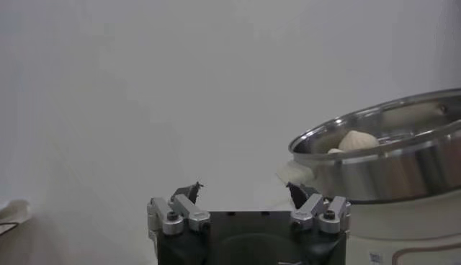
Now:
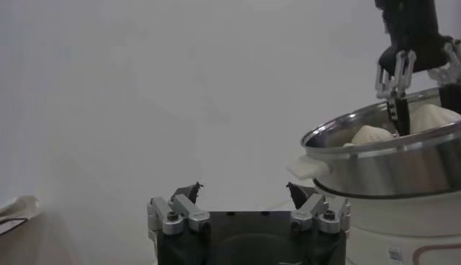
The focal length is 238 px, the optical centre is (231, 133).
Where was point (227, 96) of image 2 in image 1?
[219, 100]
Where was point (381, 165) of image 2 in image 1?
[363, 172]
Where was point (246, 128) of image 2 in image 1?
[238, 131]
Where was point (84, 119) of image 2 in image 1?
[77, 123]
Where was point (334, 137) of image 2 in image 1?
[321, 142]
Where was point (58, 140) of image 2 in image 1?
[50, 143]
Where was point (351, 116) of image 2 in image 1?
[338, 121]
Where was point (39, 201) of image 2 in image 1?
[30, 205]
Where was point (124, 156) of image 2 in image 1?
[117, 160]
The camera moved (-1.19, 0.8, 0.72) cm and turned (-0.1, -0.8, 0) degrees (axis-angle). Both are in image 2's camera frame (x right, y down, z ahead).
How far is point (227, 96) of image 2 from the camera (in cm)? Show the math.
In image 1: (219, 100)
Lens distortion: small
Without the rotation = (219, 100) rotated by (0.1, 0.8, 0) degrees = (222, 100)
Parallax in x = 222 − 227 = -5 px, too small to triangulate
Depth ≈ 64.0 cm
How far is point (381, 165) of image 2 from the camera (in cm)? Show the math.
In image 1: (363, 172)
Lens distortion: small
Without the rotation = (363, 172) rotated by (0.1, 0.8, 0) degrees = (367, 172)
Parallax in x = 367 − 381 = -14 px
Pixels from centre = 367 − 231 = 136 px
Depth = (focal length × move right − pixels from centre × move ahead) / parallax = (238 × (-1.19) − 136 × 0.72) / (-14) = (-283.22 − 97.92) / (-14) = -381.14 / (-14) = 27.2 cm
